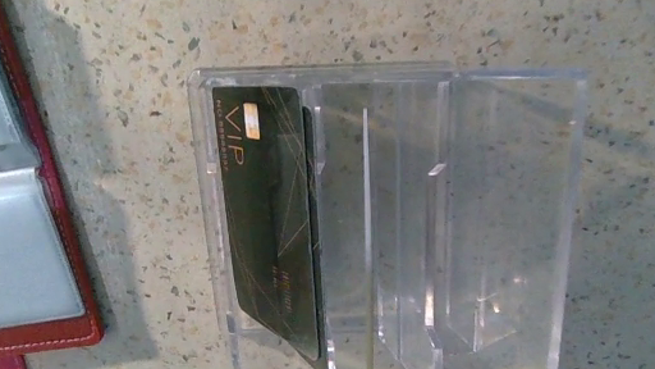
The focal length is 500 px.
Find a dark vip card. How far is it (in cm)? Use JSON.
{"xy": [266, 209], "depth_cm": 16.2}
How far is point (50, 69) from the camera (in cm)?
17.9
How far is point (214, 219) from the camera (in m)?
0.20
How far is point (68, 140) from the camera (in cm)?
18.7
